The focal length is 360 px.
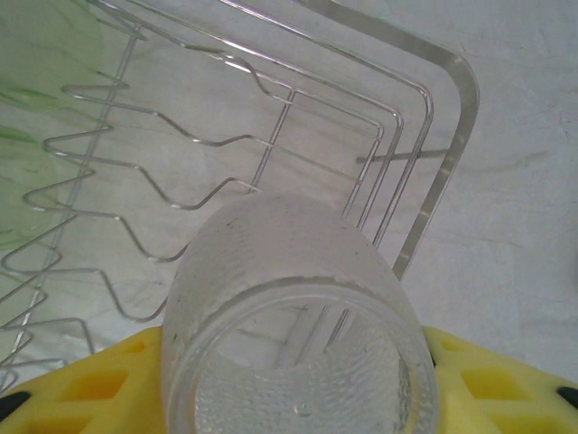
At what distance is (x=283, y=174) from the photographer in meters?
0.258

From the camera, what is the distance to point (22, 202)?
26.1cm

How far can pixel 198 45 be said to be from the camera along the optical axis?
252 millimetres

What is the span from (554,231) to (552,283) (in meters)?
0.039

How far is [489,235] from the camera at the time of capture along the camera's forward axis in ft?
0.850

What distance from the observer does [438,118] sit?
10.00 inches

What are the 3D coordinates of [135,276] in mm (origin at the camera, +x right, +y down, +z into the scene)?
(-112, 43, 264)

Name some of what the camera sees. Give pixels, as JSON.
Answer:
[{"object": "frosted clear cup", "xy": [298, 316]}]

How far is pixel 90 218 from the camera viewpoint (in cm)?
26.1

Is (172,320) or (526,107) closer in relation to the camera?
(172,320)

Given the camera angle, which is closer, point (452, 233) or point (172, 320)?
point (172, 320)

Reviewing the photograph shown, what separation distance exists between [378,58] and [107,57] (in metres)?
0.195

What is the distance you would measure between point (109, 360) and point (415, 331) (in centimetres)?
5.9

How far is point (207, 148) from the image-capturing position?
0.257 meters

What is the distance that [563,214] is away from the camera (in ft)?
0.844

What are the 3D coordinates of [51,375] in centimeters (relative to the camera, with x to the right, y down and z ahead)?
(-4.3, 2.9, 6.4)

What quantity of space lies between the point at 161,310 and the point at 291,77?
0.196 metres
